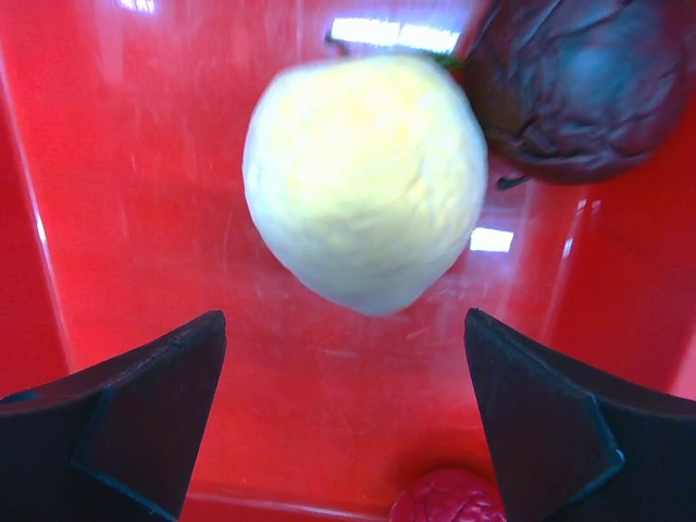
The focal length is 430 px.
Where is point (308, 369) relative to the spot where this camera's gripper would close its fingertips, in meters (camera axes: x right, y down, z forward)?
(-0.020, 0.035, 0.074)

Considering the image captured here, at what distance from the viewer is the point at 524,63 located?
4.47 inches

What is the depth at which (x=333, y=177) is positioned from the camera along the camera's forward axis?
11.5 cm

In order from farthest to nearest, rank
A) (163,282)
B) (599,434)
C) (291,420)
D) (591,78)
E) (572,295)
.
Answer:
(291,420) > (163,282) > (572,295) > (591,78) > (599,434)

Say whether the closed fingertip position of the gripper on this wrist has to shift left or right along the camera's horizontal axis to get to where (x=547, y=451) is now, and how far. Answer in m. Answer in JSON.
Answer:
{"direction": "right", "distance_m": 0.043}

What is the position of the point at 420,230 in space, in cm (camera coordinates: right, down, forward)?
(2.1, -1.0, 12.2)

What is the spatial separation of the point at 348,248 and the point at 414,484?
157 millimetres

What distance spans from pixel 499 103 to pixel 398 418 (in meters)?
0.168

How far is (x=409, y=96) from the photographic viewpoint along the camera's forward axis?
115mm

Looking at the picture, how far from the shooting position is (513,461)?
0.345 feet

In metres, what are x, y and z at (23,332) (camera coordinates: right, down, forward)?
(-0.162, 0.033, 0.211)

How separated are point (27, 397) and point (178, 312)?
149 millimetres

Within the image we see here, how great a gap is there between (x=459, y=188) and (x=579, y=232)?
0.086m

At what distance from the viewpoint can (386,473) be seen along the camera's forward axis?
24.5 cm

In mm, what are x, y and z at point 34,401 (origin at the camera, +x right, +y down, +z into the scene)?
(-52, 23, 70)

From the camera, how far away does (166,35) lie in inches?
6.68

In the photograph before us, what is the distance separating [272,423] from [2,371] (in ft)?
0.441

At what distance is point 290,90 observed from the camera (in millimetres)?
120

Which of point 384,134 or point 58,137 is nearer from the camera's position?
point 384,134

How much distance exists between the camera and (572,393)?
0.079 m

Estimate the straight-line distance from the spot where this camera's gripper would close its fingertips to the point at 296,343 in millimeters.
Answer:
76

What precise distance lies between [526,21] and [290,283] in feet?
0.460

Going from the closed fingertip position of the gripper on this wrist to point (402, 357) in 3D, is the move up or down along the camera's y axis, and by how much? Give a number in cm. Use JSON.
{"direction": "down", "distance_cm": 2.7}

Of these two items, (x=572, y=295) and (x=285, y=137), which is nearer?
(x=285, y=137)

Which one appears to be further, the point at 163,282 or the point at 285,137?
the point at 163,282

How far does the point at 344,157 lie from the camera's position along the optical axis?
0.114 meters

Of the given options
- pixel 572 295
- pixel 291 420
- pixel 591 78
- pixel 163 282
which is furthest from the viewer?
pixel 291 420
